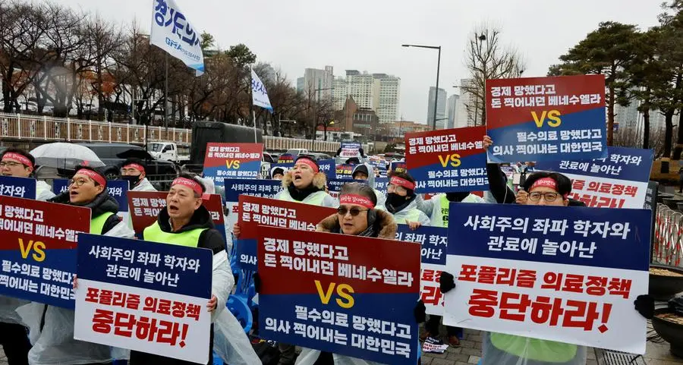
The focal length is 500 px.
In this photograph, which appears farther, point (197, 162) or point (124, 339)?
point (197, 162)

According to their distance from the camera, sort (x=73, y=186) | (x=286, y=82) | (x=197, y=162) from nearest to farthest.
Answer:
(x=73, y=186) < (x=197, y=162) < (x=286, y=82)

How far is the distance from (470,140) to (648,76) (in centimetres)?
2845

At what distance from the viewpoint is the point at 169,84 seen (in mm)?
37406

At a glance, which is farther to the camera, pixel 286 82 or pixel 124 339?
pixel 286 82

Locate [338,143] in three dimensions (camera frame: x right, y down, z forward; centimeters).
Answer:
(-42, -481, 6203)

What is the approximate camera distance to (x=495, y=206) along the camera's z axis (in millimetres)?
2879

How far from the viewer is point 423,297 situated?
4.68m

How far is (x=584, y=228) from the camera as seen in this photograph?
8.83ft

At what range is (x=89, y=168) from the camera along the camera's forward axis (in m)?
3.72

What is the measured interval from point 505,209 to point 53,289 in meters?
3.00

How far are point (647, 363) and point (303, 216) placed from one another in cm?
363

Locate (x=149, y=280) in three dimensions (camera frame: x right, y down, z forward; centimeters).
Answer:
(-115, 59, 299)

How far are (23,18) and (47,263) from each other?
31.2m

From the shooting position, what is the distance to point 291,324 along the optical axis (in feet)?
9.74

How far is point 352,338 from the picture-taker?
2846 mm

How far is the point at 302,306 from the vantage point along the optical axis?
295 centimetres

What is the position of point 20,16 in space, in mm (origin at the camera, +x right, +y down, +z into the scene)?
(-18031, -9324, 28016)

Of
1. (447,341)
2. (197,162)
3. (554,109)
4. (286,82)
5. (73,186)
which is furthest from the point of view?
(286,82)

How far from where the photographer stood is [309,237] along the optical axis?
2.91 m

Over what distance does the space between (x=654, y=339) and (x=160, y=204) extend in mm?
5452

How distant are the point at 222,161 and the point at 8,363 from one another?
606 cm

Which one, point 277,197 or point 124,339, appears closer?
point 124,339
